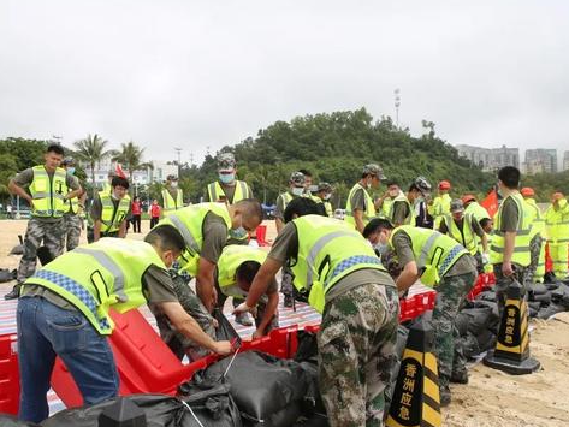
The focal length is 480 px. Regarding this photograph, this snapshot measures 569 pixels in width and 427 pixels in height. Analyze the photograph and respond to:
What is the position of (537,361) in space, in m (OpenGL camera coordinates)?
(2.35, -1.38, -4.44)

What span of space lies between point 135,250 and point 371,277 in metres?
1.15

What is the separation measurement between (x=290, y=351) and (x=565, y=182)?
70.0 m

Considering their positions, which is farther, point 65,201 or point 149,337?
point 65,201

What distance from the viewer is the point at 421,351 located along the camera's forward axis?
2.76 meters

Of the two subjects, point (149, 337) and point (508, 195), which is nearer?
point (149, 337)

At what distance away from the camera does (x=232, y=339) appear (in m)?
3.14

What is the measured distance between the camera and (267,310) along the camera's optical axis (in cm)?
335

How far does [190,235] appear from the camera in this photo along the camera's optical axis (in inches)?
121

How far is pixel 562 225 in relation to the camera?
380 inches

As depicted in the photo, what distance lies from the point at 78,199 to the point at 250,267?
552 cm

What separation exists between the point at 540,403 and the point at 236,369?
2.64m

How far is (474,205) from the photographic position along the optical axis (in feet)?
24.4

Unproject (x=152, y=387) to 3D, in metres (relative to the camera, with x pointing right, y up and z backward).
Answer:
(-0.73, -0.96, -2.63)

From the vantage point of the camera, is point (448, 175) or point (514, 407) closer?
point (514, 407)

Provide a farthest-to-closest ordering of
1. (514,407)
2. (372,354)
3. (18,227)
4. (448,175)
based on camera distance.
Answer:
(448,175) > (18,227) > (514,407) > (372,354)

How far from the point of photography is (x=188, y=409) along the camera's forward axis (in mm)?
1831

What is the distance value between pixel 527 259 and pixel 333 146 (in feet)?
236

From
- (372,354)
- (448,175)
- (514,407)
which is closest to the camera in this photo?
(372,354)

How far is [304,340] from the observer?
285cm

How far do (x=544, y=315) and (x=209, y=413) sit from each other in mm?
5811

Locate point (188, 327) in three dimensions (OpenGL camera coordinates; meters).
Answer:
(-0.45, -0.53, -2.23)

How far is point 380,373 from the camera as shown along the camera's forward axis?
2.55 meters
